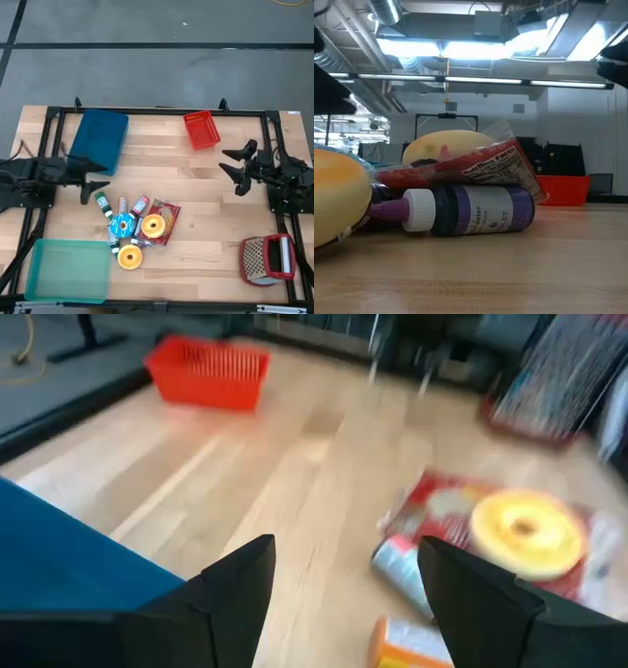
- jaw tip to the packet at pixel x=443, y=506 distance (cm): 24.7
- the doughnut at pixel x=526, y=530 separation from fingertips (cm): 22.7
